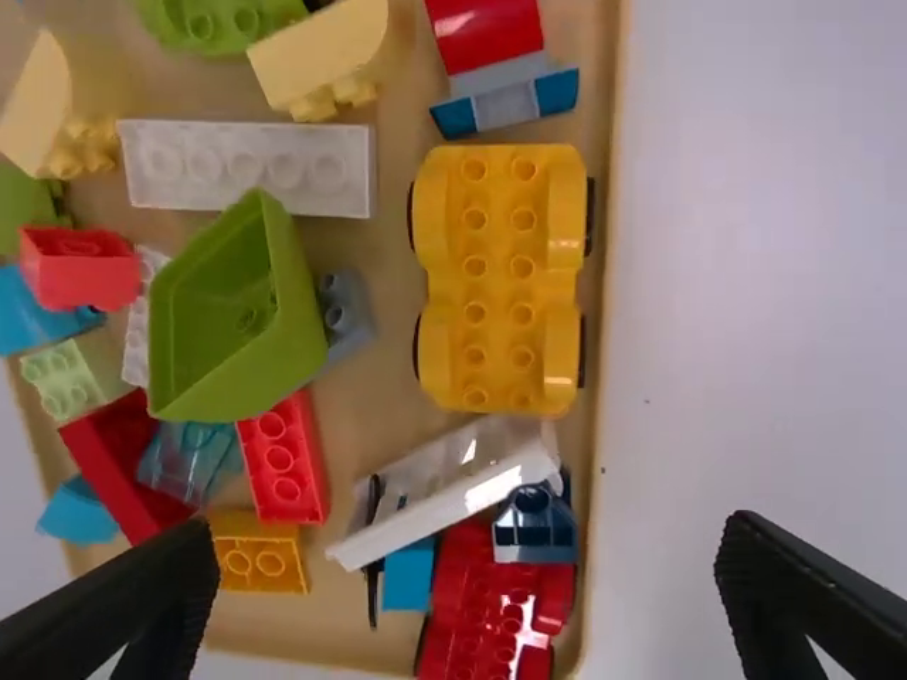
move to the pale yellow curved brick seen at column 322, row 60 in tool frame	4 centimeters left, 8 centimeters up, 12 centimeters forward
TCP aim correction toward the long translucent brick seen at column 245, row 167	8 centimeters left, 4 centimeters up
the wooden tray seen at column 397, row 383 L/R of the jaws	Left
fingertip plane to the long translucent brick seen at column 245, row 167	14 centimeters
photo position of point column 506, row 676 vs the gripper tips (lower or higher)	Lower
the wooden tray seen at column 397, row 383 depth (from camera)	23 centimeters
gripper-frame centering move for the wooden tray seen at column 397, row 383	3 centimeters left, 4 centimeters down
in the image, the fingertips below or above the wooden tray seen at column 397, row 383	Below
